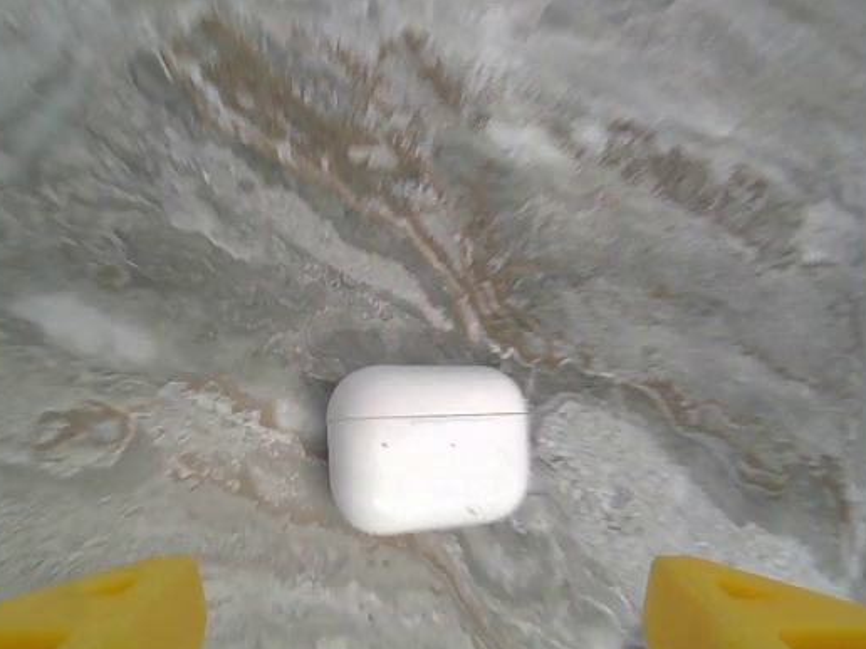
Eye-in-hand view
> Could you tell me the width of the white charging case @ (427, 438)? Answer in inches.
Approximately 2.3 in.
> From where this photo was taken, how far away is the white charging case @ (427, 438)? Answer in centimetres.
Approximately 17.4 cm.
